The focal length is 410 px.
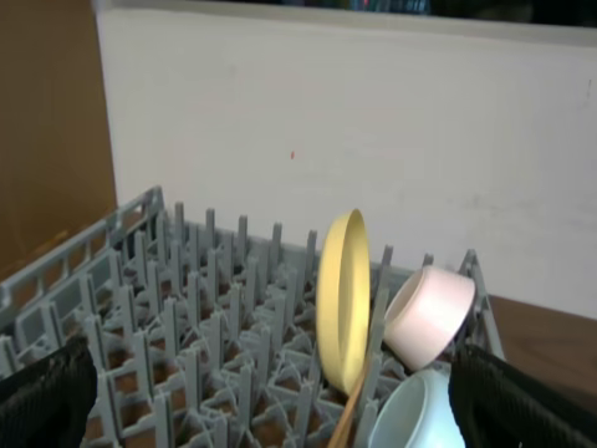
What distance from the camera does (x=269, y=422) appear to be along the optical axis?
1.285ft

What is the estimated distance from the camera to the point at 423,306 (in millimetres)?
416

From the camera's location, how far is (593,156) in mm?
537

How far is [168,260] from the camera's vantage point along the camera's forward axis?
23.64 inches

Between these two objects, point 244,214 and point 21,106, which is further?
point 244,214

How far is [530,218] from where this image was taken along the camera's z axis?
1.929 ft

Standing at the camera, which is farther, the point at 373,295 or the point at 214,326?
the point at 373,295

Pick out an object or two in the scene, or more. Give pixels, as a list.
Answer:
- plate [343, 305]
- rack [178, 324]

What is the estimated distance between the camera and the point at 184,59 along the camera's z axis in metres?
0.621

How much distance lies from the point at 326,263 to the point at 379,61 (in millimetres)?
341

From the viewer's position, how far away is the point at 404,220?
63.7 centimetres

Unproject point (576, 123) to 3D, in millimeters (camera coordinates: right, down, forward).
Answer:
(346, -125, 528)

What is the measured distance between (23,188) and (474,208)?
65.9cm

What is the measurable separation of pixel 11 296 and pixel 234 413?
257 millimetres

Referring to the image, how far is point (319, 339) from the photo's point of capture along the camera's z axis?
1.123ft

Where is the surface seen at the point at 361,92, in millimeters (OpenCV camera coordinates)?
(87, -186, 579)

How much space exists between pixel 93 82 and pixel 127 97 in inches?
2.23

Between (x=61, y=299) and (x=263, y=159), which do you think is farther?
(x=263, y=159)
